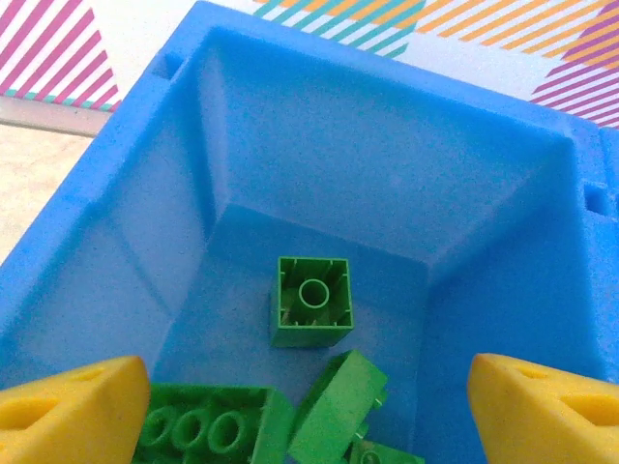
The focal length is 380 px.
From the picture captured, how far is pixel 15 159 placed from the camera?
22.1cm

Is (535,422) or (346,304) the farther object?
(346,304)

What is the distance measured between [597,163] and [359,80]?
0.277ft

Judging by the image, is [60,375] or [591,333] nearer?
[60,375]

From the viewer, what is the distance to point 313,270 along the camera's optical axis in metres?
0.172

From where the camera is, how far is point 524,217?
0.476 feet

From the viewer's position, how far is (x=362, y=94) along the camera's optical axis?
0.136m

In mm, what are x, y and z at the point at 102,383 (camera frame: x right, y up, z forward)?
(-40, -30, 75)

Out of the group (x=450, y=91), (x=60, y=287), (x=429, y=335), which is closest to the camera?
(x=60, y=287)

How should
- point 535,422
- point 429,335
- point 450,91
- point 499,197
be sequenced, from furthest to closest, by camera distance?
point 429,335, point 499,197, point 450,91, point 535,422

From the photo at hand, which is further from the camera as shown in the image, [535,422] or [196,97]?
[196,97]

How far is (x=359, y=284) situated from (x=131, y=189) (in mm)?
130

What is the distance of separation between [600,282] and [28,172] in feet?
0.896

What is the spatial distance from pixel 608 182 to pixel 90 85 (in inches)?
11.22

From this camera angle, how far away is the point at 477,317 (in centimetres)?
15.8

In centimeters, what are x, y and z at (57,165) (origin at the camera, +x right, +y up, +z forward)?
(-14.6, 4.0, 22.3)

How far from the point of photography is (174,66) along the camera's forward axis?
4.91 inches

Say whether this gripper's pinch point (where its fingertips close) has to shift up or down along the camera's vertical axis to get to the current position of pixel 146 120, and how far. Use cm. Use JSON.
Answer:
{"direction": "up", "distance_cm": 6.8}

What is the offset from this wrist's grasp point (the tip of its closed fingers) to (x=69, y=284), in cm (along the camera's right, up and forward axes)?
(-6.3, 2.2, 0.6)

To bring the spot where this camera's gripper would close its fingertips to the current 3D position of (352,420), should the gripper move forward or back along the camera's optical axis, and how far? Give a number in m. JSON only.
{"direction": "forward", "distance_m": 0.052}

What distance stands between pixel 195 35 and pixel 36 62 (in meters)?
0.179

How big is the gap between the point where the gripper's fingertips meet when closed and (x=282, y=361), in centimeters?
9.6

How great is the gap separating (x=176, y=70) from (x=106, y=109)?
16.5 centimetres

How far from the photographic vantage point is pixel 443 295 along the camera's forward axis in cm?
19.4

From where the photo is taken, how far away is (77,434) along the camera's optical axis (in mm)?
66

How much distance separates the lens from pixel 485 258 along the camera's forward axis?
0.166 m

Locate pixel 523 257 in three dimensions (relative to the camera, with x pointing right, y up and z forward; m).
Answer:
(0.081, -0.009, 0.140)
